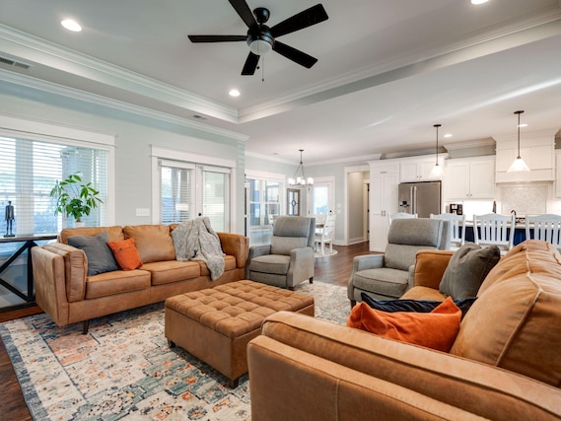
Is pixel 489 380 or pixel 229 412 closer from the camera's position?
pixel 489 380

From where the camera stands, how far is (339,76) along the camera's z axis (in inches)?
139

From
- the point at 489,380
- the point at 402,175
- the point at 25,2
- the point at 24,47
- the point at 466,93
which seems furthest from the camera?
the point at 402,175

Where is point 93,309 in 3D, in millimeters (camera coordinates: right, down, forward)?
(-1750, 921, 2567)

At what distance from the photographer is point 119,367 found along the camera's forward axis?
2020 mm

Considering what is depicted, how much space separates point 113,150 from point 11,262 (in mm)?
1767

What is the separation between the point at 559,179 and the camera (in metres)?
5.18

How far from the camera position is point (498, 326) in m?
0.72

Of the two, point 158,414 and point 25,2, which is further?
point 25,2

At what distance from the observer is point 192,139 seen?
482 cm

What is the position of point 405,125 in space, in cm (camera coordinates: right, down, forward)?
(224, -152, 504)

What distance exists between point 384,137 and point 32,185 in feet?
19.2

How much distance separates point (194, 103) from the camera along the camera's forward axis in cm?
417

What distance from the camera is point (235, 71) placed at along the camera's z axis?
340 cm

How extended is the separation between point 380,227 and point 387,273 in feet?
14.8

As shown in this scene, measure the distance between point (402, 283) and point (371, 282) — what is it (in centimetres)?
29

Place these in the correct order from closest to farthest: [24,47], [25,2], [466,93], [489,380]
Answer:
[489,380], [25,2], [24,47], [466,93]

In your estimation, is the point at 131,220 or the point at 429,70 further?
the point at 131,220

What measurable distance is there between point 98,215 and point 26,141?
3.75 ft

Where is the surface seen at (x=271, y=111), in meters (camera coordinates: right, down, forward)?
(-0.14, -1.54, 4.35)

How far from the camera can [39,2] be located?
2265 mm

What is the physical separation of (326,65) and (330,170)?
17.2 feet

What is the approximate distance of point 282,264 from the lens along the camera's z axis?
368cm
